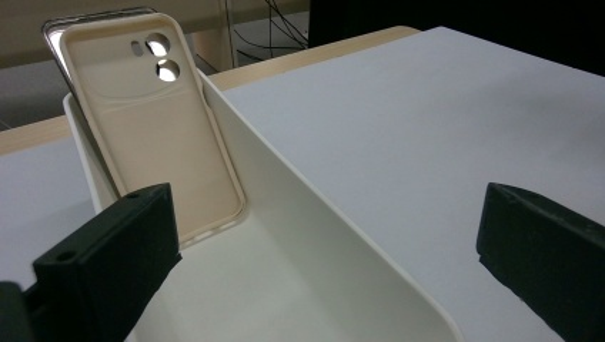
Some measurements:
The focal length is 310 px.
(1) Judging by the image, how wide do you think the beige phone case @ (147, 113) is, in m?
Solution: 0.082 metres wide.
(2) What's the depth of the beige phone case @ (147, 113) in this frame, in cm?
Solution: Estimated at 23.8 centimetres.
